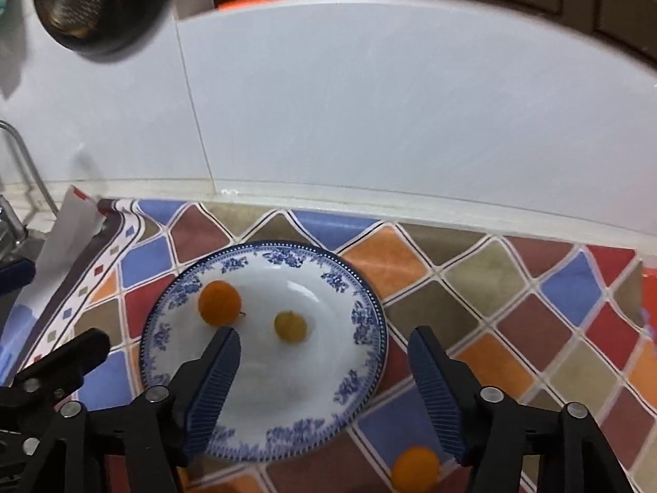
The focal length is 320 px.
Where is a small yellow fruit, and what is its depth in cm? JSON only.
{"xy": [292, 328], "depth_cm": 25.9}
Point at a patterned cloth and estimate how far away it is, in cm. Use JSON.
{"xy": [545, 318], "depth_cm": 25.7}
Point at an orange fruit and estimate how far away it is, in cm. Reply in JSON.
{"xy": [416, 471], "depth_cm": 15.9}
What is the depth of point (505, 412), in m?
0.064
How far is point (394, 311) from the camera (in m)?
0.283
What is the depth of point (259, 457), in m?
0.182
